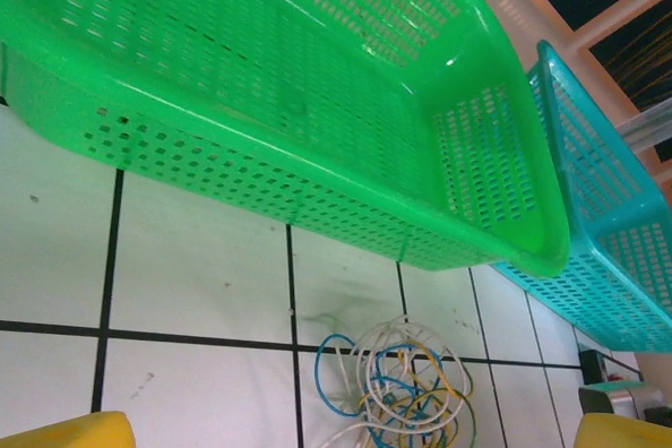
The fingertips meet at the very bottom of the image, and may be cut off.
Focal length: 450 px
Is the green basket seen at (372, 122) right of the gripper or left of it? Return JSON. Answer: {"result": "right"}
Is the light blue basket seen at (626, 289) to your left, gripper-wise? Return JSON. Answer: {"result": false}
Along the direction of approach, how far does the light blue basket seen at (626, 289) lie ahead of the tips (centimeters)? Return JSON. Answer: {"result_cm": 28.1}
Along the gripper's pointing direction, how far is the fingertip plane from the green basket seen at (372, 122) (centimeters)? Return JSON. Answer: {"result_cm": 32.4}
